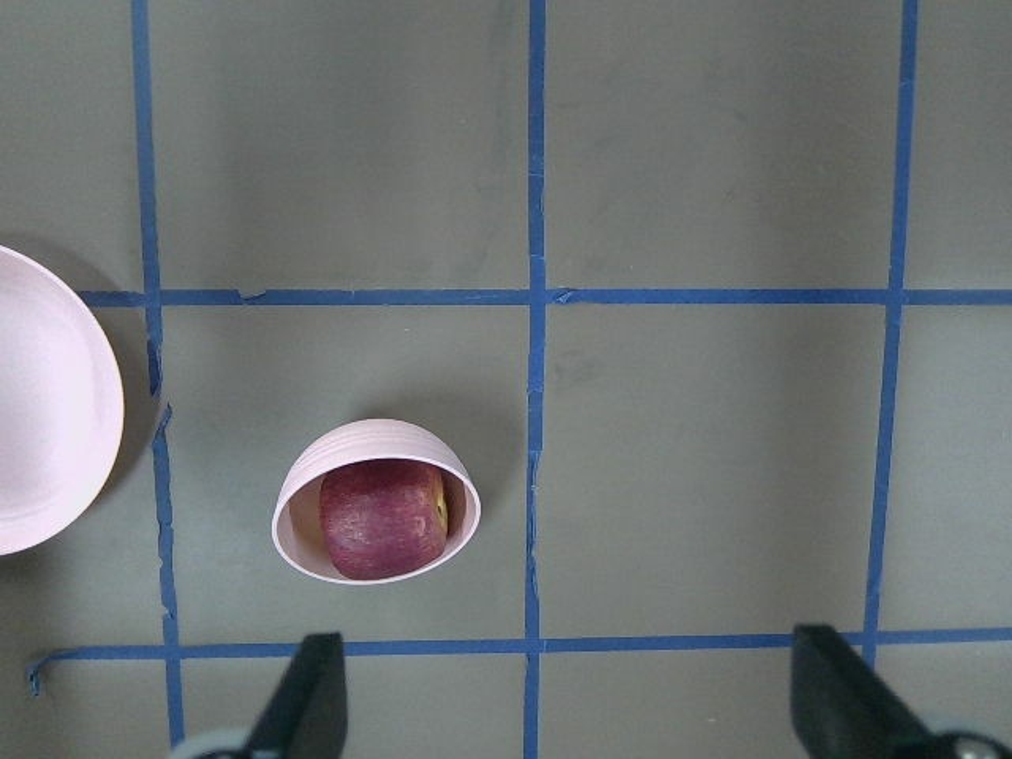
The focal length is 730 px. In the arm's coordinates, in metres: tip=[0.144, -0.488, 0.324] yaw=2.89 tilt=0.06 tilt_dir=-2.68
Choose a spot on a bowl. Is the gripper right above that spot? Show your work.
Bowl: pixel (60, 386)
Where the gripper would land: (508, 438)
Error right in the image ≈ -0.286 m
Error up in the image ≈ 0.042 m
Image right, in the arm's axes = (cos(yaw), sin(yaw)) = (cos(2.89), sin(2.89)) = (-0.969, 0.249)
Image up, in the arm's axes = (-sin(yaw), cos(yaw)) = (-0.249, -0.969)
Move = error right · image right + error up · image up = -0.286 · (-0.969, 0.249) + 0.042 · (-0.249, -0.969) = (0.267, -0.112) m
Target = tip + move = (0.144, -0.488) + (0.267, -0.112) = (0.411, -0.600) m
Distance to move = √(0.267² + (-0.112)²) = 0.290 m
Lined up (within 0.02 m)? 0.290 ≥ 0.02, so no
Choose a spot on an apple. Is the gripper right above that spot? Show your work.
Apple: pixel (385, 505)
Where the gripper would land: (508, 438)
Error right in the image ≈ -0.074 m
Error up in the image ≈ -0.026 m
Image right, in the arm's axes = (cos(yaw), sin(yaw)) = (cos(2.89), sin(2.89)) = (-0.969, 0.249)
Image up, in the arm's axes = (-sin(yaw), cos(yaw)) = (-0.249, -0.969)
Move = error right · image right + error up · image up = -0.074 · (-0.969, 0.249) + (-0.026) · (-0.249, -0.969) = (0.078, 0.007) m
Target = tip + move = (0.144, -0.488) + (0.078, 0.007) = (0.222, -0.481) m
Distance to move = √(0.078² + 0.007²) = 0.078 m
Lined up (within 0.02 m)? 0.078 ≥ 0.02, so no
